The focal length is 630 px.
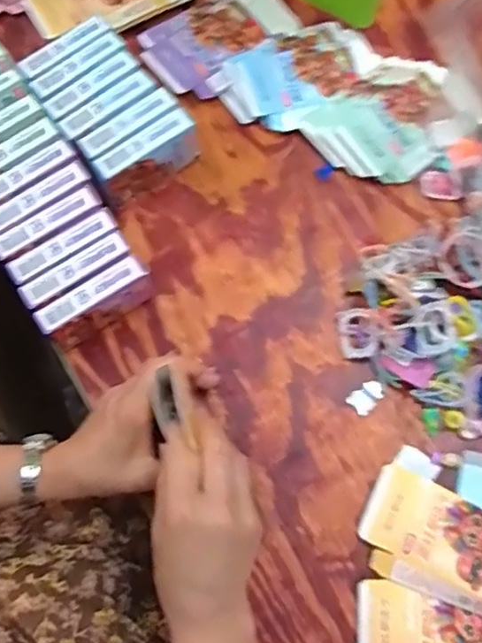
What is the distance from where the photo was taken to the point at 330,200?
1.941ft

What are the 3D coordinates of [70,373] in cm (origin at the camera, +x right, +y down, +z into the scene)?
(-15.0, 4.6, 54.8)

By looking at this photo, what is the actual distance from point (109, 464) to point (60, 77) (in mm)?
342

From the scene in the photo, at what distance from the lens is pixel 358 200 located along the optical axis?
1.952ft

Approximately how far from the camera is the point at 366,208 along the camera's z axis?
59.4 centimetres

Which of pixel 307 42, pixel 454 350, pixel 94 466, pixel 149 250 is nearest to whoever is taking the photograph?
pixel 94 466

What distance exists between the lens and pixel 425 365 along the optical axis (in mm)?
531

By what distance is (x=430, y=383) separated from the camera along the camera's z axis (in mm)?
526

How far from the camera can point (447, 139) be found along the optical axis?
606 mm

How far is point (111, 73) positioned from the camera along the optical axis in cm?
55.4

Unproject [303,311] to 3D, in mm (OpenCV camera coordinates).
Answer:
(56, -9, 566)

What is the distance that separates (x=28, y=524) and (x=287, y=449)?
0.22 meters

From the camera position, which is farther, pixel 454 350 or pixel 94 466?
pixel 454 350

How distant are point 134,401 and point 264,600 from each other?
0.611ft

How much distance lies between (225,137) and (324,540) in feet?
1.26

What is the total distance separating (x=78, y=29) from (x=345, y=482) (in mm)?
470

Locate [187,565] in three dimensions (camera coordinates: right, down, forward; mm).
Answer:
(-33, 150, 387)

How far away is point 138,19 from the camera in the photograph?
0.64 metres

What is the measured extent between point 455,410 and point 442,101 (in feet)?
0.99

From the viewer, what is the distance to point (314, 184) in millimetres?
599

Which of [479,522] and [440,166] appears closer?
[479,522]

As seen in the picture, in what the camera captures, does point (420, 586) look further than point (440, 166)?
No

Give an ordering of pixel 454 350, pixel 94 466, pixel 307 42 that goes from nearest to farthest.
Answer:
pixel 94 466, pixel 454 350, pixel 307 42
